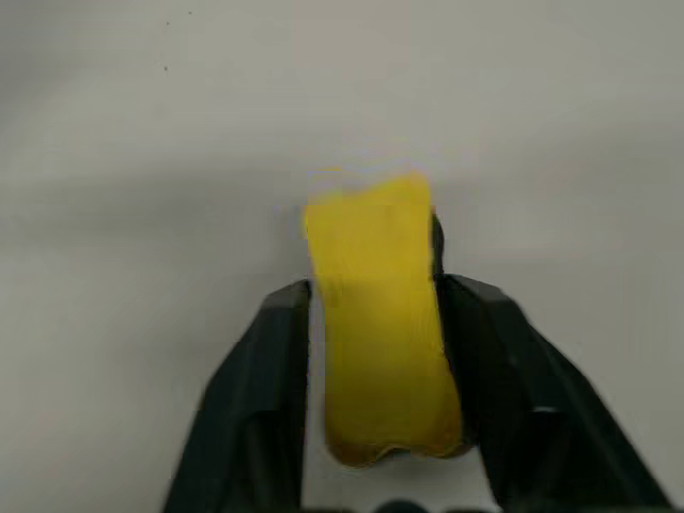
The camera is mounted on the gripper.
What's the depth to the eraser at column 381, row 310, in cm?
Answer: 8.8 centimeters
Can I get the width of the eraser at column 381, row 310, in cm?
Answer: 2.5 centimeters
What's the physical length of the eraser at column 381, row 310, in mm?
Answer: 56 millimeters
